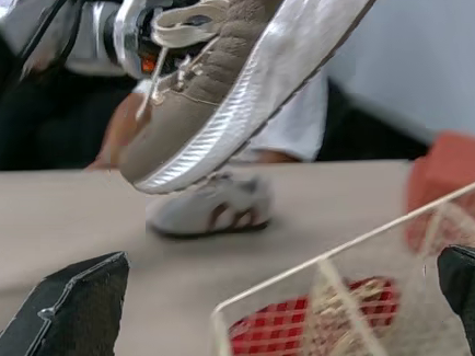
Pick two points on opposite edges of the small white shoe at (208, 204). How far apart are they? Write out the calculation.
True span ≈ 13.7 cm
Opposite edges: (153, 211), (272, 198)
Apparent span = sqrt((272 - 153)^2 + (211 - 198)^2) = 120 px
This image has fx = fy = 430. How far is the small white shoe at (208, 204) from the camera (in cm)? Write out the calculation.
Depth = focal length * true span / apparent span = 430 * 13.7 / 120 = 49.1 cm
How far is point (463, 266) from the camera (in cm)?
9.2
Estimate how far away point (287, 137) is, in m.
0.90
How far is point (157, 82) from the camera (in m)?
0.32
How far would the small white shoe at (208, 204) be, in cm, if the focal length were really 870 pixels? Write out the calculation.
Depth = focal length * true span / apparent span = 870 * 13.7 / 120 = 99.3 cm
